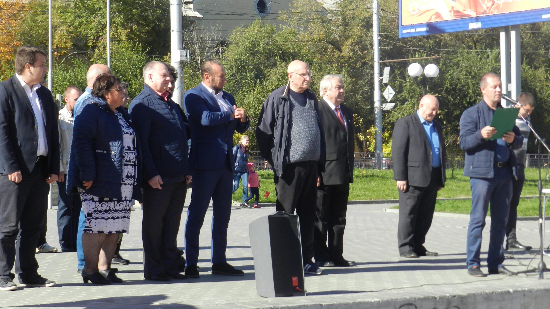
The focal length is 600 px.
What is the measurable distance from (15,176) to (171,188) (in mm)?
1424

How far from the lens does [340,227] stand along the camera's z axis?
6.90 metres

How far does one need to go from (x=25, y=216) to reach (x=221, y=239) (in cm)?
186

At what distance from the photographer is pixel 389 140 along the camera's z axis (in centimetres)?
4531

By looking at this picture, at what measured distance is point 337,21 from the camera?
49.7m

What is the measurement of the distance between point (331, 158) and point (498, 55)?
3823 centimetres

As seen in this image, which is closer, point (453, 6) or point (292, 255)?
point (292, 255)

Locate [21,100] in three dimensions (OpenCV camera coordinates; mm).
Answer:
(-2236, -474, 5312)

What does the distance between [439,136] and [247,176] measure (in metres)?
9.52

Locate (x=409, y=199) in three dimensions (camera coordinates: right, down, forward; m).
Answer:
(1.74, 0.58, 7.79)

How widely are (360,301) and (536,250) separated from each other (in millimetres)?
4845

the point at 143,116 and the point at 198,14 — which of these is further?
the point at 198,14

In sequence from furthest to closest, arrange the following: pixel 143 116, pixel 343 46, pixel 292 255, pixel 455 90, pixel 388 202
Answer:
1. pixel 343 46
2. pixel 455 90
3. pixel 388 202
4. pixel 143 116
5. pixel 292 255

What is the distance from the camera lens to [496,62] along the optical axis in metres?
40.5

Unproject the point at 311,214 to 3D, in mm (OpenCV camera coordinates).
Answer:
(382, 628, 6281)

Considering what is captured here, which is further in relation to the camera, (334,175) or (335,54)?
(335,54)

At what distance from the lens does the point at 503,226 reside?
6.02 meters

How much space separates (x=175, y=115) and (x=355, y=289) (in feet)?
7.87

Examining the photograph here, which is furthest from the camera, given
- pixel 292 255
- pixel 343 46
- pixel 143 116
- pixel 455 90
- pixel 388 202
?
pixel 343 46

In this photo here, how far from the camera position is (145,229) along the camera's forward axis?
5.84 m

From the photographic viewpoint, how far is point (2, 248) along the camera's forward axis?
5211mm

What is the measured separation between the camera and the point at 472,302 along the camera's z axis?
4570 millimetres

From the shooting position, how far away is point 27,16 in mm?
48000
